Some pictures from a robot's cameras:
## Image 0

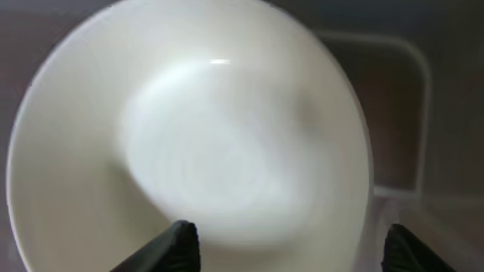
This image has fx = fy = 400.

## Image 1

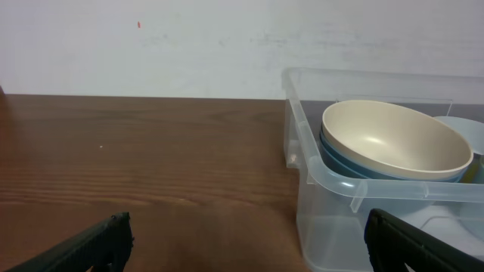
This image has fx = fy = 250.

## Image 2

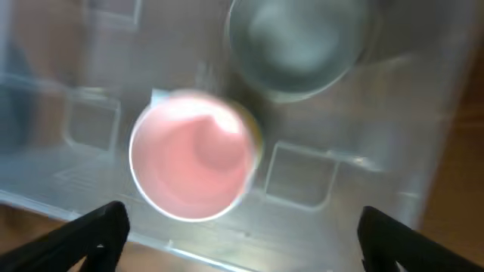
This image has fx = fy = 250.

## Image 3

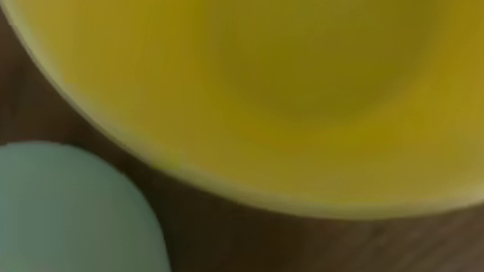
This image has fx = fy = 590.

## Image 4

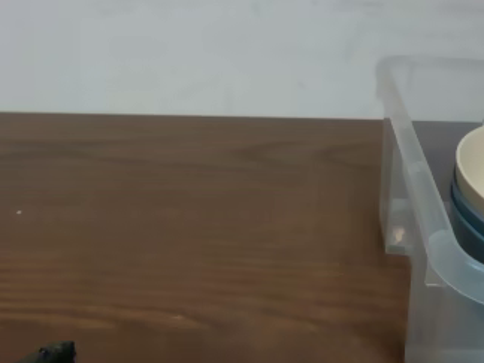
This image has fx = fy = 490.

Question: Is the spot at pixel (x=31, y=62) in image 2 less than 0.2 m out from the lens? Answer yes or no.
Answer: no

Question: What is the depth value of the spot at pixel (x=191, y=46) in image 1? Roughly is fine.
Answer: Estimated at 0.55 m.

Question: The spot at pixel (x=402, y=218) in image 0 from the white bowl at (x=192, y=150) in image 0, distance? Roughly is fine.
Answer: Approximately 0.10 m.

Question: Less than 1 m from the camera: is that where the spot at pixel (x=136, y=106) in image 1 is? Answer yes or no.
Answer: yes

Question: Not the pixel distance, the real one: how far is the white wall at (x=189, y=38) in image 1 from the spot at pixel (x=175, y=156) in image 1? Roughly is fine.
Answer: About 0.28 m, straight-line.

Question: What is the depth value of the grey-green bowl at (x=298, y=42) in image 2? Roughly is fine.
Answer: Somewhere near 0.27 m.

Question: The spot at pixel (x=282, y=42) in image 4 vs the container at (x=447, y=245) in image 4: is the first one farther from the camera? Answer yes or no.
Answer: yes

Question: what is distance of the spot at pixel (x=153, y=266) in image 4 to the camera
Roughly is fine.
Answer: Depth: 0.38 m.

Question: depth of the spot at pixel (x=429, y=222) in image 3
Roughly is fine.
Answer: That's 0.13 m.

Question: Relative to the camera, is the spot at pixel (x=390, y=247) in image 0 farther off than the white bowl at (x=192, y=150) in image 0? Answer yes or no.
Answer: no

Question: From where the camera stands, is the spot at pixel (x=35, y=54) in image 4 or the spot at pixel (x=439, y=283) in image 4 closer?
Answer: The spot at pixel (x=439, y=283) in image 4 is nearer.

